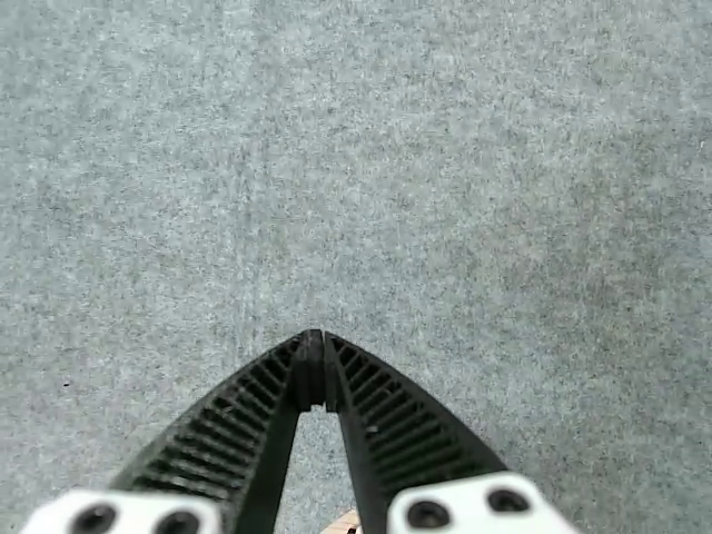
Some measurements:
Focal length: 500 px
<question>Does the spot at 171,184 sit beyond the 21 cm mark from the camera?</question>
<answer>yes</answer>
<question>Where along the depth axis is the spot at 366,234, counting from the camera? (Unit: cm) Reply in plain English.</question>
<answer>The depth of the spot at 366,234 is 28.5 cm.</answer>
<question>camera distance: the spot at 221,444 less than the spot at 586,158?</question>
<answer>yes</answer>
